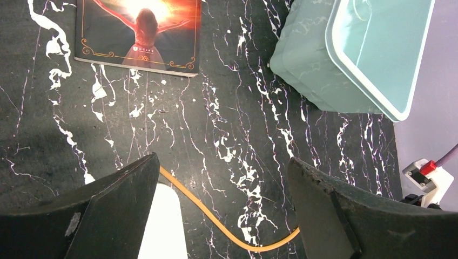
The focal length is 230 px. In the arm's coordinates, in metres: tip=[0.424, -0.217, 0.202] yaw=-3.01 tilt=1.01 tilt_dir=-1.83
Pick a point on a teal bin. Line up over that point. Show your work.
Teal bin: at (372, 56)
Going straight down, the gripper lands at: (149, 147)
Error right in the image ≈ 0.402 m
Error up in the image ≈ 0.170 m
Image right, in the arm's axes = (cos(yaw), sin(yaw)) = (cos(-3.01), sin(-3.01)) = (-0.991, -0.131)
Image up, in the arm's axes = (-sin(yaw), cos(yaw)) = (0.131, -0.991)
Move = error right × image right + error up × image up = 0.402 × (-0.991, -0.131) + 0.170 × (0.131, -0.991) = (-0.376, -0.221) m
New position = tip + move = (0.424, -0.217) + (-0.376, -0.221) = (0.048, -0.438) m
Length of the move = √((-0.376)² + (-0.221)²) = 0.436 m
Lined up to begin with (within 0.02 m)? 0.436 ≥ 0.02, so no
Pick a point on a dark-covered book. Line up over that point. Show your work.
Dark-covered book: at (137, 34)
Going straight down, the gripper lands at: (149, 147)
Error right in the image ≈ -0.020 m
Error up in the image ≈ 0.140 m
Image right, in the arm's axes = (cos(yaw), sin(yaw)) = (cos(-3.01), sin(-3.01)) = (-0.991, -0.131)
Image up, in the arm's axes = (-sin(yaw), cos(yaw)) = (0.131, -0.991)
Move = error right × image right + error up × image up = -0.020 × (-0.991, -0.131) + 0.140 × (0.131, -0.991) = (0.038, -0.136) m
New position = tip + move = (0.424, -0.217) + (0.038, -0.136) = (0.462, -0.353) m
Length of the move = √(0.038² + (-0.136)²) = 0.141 m
Lined up to begin with (within 0.02 m)? 0.141 ≥ 0.02, so no
